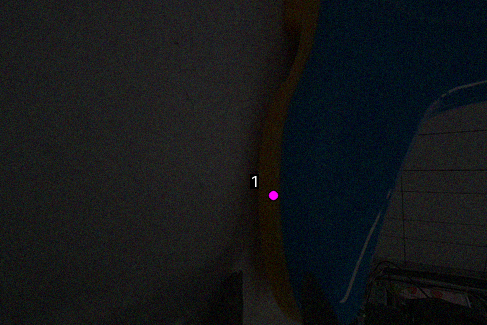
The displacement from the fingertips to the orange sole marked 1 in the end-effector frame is 0cm to the right, 3cm up and 2cm forward.
